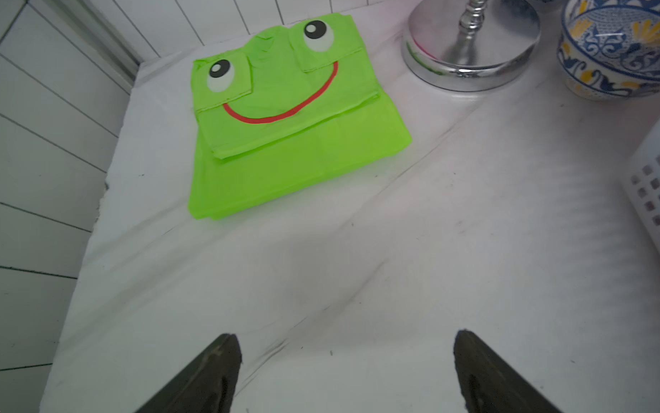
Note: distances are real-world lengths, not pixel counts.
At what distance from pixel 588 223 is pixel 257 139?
29.9 cm

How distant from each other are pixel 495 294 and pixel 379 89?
0.21m

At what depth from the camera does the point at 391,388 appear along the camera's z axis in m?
0.17

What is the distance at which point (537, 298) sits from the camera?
17.5 cm

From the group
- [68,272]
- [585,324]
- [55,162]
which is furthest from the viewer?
[55,162]

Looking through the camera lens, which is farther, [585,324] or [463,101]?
[463,101]

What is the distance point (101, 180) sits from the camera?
1.073 feet

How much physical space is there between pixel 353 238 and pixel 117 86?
0.43 m

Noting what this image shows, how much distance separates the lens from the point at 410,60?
0.28m

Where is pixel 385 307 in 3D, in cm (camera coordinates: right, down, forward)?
(4.4, 7.5, 19.0)

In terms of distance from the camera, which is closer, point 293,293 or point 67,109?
point 293,293

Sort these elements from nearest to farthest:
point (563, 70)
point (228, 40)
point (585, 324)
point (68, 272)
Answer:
point (585, 324), point (563, 70), point (68, 272), point (228, 40)

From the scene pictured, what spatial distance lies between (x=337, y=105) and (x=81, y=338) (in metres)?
0.31

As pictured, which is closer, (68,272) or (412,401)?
(412,401)

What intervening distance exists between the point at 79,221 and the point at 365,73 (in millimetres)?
367

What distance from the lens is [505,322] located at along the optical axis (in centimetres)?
17.3

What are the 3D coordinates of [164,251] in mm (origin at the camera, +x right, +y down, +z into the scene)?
(-164, 42, 242)

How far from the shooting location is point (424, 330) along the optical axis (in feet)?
0.59

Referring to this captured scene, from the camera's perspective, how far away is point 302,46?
0.953 feet

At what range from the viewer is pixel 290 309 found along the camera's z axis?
0.20 m

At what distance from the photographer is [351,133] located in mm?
237

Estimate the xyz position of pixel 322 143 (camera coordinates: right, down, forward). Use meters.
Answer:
(-0.007, -0.058, 0.237)

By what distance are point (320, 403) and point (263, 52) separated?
34.4cm
